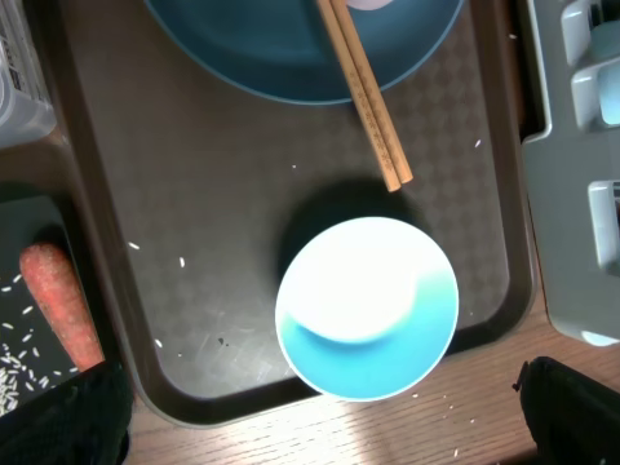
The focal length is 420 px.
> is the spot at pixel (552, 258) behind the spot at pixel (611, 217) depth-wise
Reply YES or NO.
YES
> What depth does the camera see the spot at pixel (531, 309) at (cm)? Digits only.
32.3
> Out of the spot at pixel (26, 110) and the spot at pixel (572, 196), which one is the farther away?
spot at pixel (572, 196)
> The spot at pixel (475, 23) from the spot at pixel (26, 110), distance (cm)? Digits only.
29.2
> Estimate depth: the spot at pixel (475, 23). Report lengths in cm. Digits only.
29.9
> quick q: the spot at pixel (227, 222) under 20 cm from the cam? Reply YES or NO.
NO
